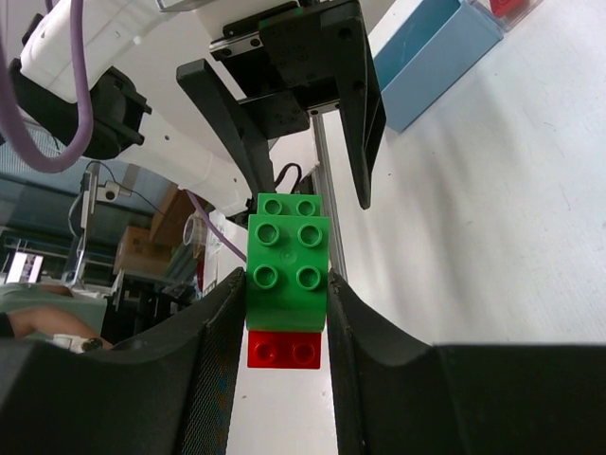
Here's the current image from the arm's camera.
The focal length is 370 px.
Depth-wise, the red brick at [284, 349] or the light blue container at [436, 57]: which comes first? The red brick.
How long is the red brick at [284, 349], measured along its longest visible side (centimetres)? Around 3 centimetres.
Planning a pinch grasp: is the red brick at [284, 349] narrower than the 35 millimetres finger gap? Yep.
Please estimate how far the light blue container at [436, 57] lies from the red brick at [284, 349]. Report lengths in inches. Around 16 inches.
